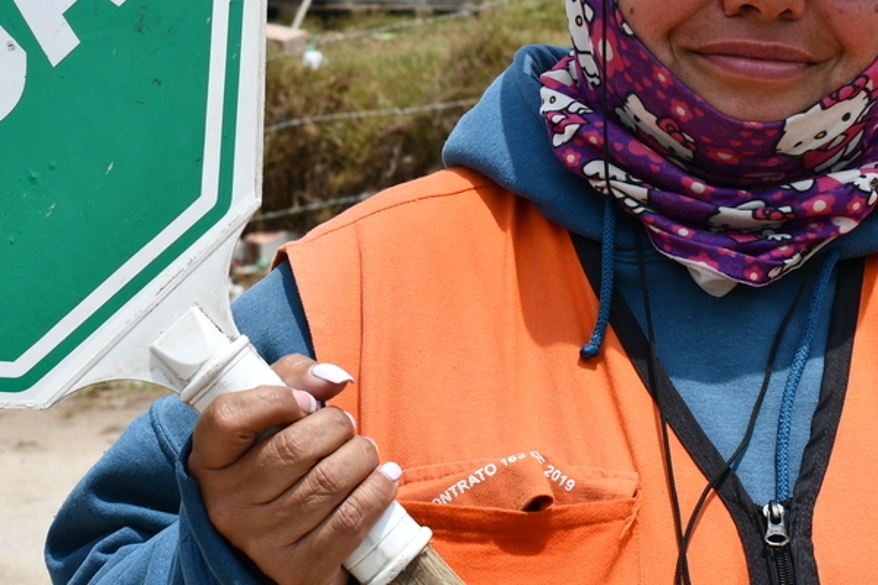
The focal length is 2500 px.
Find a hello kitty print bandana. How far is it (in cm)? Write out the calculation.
Pixel: (701, 146)
Endpoints: (567, 5), (845, 233)
Size in pixels = sqrt((845 - 567)^2 + (233 - 5)^2) = 360 px
Actual size: about 21.0 cm
Distance from the camera = focal length * actual size / size in pixels = 2500 * 21.0 / 360 = 145.8 cm
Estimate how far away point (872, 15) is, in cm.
144.1
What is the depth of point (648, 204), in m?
1.444
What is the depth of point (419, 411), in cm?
138.2
